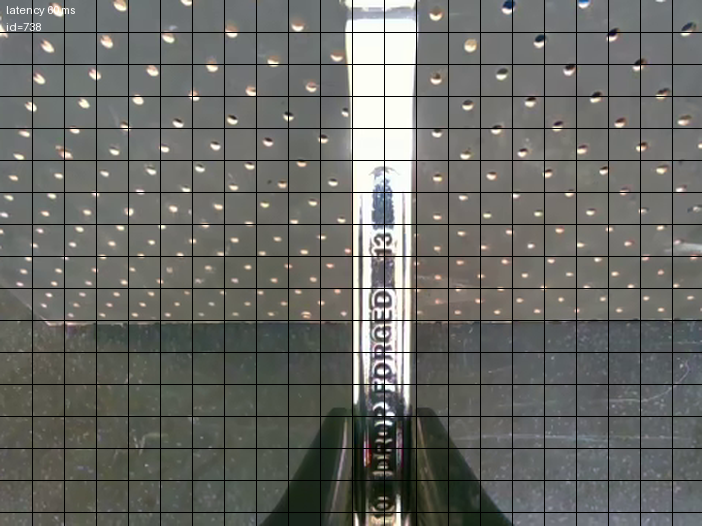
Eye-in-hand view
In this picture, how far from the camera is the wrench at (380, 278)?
Relative to the camera, the wrench at (380, 278) sits at a depth of 8.3 centimeters.
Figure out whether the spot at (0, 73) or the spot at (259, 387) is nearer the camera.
Of the spot at (0, 73) and the spot at (259, 387), the one nearer the lens is the spot at (0, 73).
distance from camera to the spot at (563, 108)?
The distance between the lens and the spot at (563, 108) is 19.4 centimeters.
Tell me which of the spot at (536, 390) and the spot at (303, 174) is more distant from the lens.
Out of the spot at (536, 390) and the spot at (303, 174), the one further from the camera is the spot at (536, 390).
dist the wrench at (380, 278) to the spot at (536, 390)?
The straight-line distance between the wrench at (380, 278) and the spot at (536, 390) is 25.2 centimeters.
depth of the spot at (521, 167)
The spot at (521, 167) has a depth from the camera of 21.9 centimeters.
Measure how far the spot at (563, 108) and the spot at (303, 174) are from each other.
Measured point to point, the spot at (563, 108) and the spot at (303, 174) are 12.1 centimeters apart.
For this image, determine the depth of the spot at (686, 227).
The distance from the camera to the spot at (686, 227) comes out to 23.8 centimeters.
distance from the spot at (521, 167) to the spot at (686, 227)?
Straight-line distance, the spot at (521, 167) to the spot at (686, 227): 10.0 centimeters.
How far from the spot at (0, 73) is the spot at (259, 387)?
Between the spot at (259, 387) and the spot at (0, 73), the distance is 22.1 centimeters.
